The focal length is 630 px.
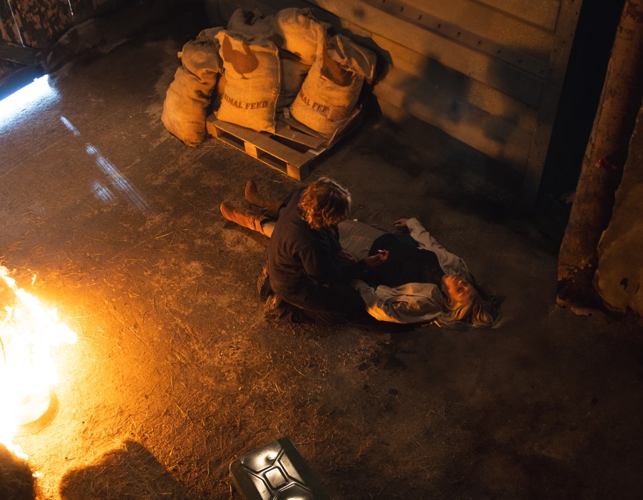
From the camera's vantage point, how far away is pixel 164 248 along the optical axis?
569 centimetres

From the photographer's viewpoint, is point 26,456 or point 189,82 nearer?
point 26,456

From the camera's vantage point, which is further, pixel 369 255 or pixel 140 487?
pixel 369 255

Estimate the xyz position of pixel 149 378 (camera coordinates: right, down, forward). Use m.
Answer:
(-1.31, 0.98, 4.78)

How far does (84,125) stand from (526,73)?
476 centimetres

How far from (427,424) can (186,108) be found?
13.4 ft

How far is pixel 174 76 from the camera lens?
741cm

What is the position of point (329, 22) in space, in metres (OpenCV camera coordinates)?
(0.09, -2.34, 6.45)

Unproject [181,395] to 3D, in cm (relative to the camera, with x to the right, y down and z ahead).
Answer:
(-104, 108, 464)

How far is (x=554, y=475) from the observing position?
4078 millimetres

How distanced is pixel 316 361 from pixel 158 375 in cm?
121

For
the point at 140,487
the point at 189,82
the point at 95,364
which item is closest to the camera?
the point at 140,487

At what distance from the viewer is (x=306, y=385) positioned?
15.2 ft

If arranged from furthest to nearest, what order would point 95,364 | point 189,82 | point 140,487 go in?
point 189,82
point 95,364
point 140,487

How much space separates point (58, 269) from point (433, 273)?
10.8ft

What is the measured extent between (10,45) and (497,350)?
6.62 metres

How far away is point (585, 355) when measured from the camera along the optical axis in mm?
4633

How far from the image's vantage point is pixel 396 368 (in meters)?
4.69

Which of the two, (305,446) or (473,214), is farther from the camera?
(473,214)

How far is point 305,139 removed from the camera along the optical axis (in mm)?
6309

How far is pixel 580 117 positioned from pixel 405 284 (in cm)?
208

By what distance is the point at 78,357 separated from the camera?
4.98m

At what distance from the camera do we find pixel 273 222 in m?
5.56
